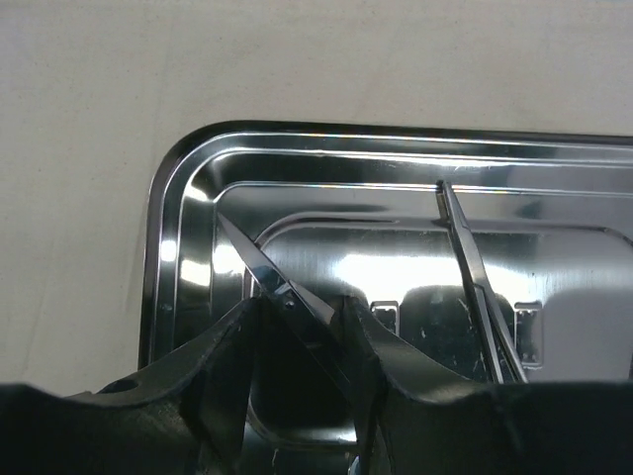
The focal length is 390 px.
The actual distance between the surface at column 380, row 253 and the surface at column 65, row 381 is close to 5.2 inches.
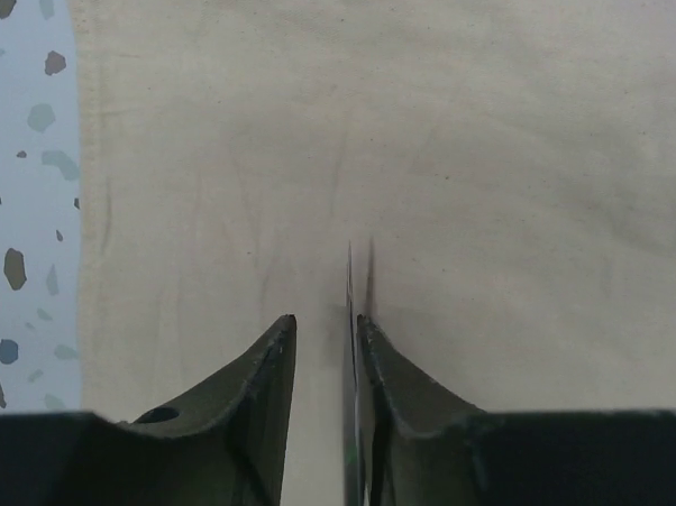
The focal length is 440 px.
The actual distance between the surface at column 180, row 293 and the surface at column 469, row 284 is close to 4.7 inches.
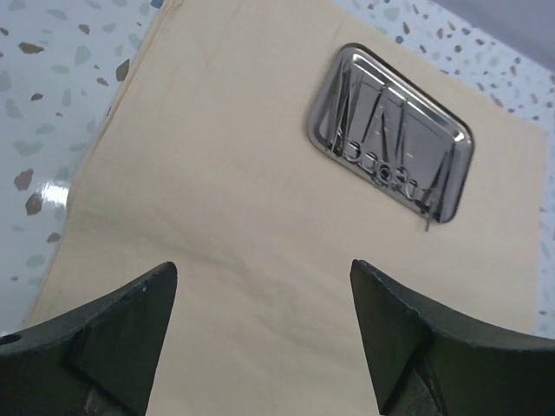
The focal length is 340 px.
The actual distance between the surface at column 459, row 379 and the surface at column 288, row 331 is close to 12.4 inches.
